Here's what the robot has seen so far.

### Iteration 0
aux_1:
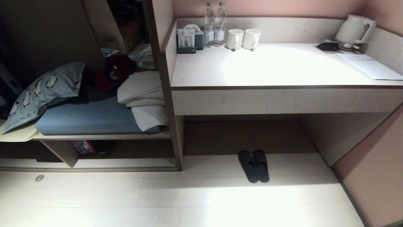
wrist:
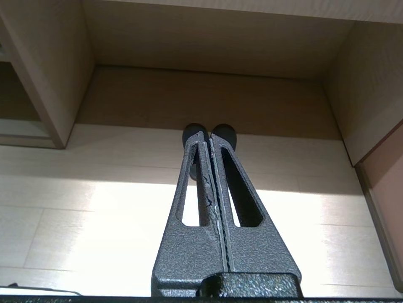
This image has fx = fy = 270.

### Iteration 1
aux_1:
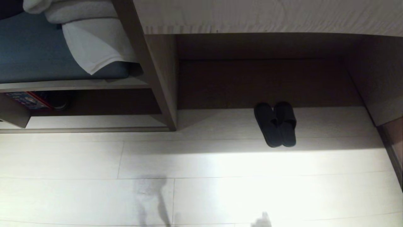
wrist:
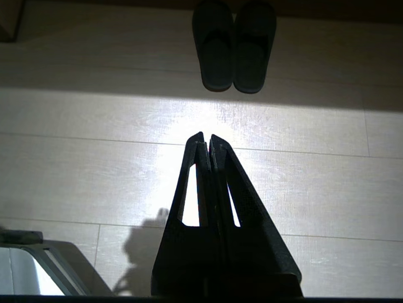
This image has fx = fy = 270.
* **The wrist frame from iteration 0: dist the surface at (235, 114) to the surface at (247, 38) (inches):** 13.5
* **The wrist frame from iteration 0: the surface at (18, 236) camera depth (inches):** 33.2
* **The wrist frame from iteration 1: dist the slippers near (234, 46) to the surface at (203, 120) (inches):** 8.7
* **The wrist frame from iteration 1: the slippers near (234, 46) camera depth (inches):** 28.3
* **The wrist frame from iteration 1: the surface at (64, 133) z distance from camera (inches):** 25.1
